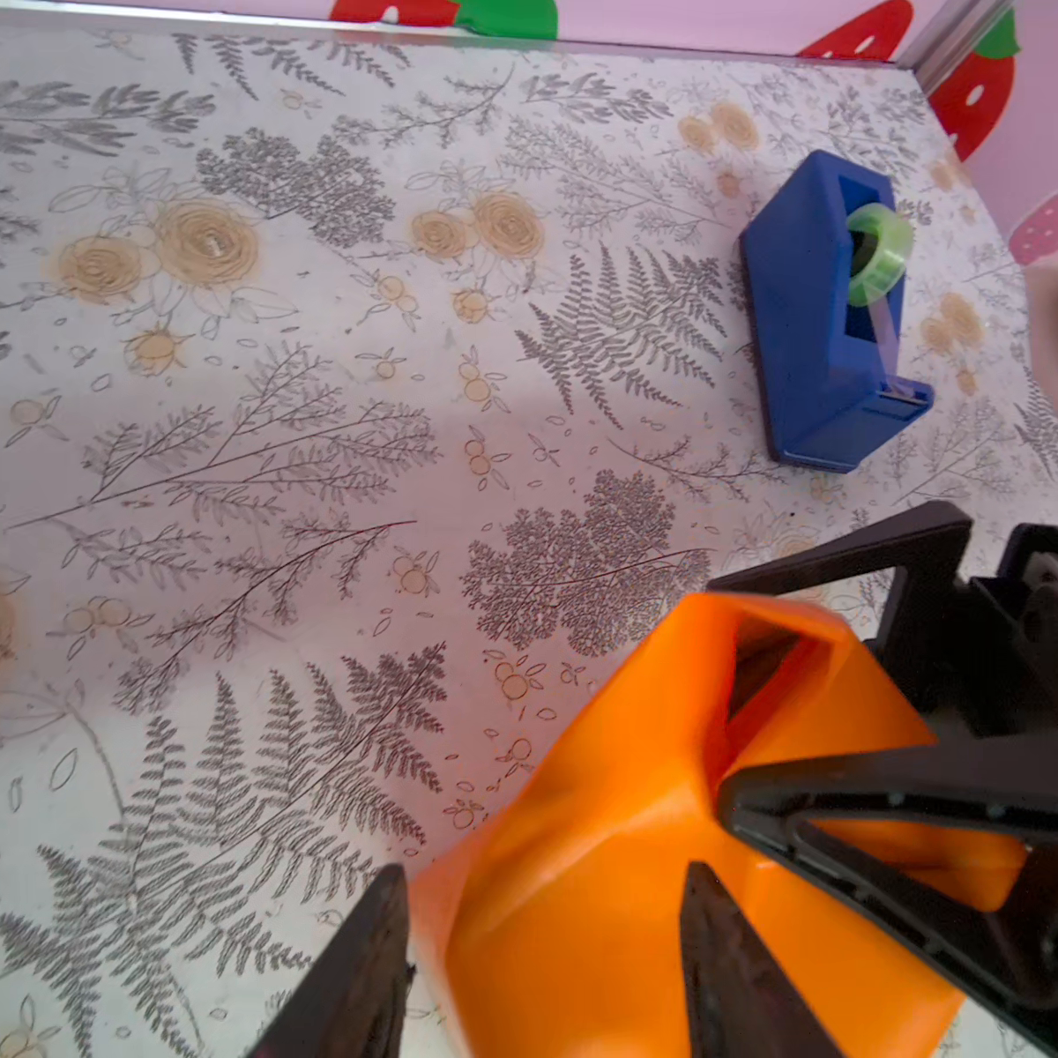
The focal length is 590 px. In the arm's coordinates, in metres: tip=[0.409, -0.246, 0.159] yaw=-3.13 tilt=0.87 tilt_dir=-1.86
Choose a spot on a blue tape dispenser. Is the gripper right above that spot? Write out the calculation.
Blue tape dispenser: at (809, 368)
Where the gripper would land: (413, 835)
Gap right in the image ≈ 0.190 m
Gap up in the image ≈ 0.215 m
Image right, in the arm's axes = (cos(yaw), sin(yaw)) = (cos(-3.13), sin(-3.13)) = (-1.000, -0.012)
Image up, in the arm's axes = (-sin(yaw), cos(yaw)) = (0.012, -1.000)
Move = gap right * image right + gap up * image up = 0.190 * (-1.000, -0.012) + 0.215 * (0.012, -1.000) = (-0.187, -0.217) m
New position = tip + move = (0.409, -0.246) + (-0.187, -0.217) = (0.222, -0.463) m
Distance to move = sqrt((-0.187)^2 + (-0.217)^2) = 0.286 m
Lined up (within 0.02 m)? 0.286 >= 0.02, so no
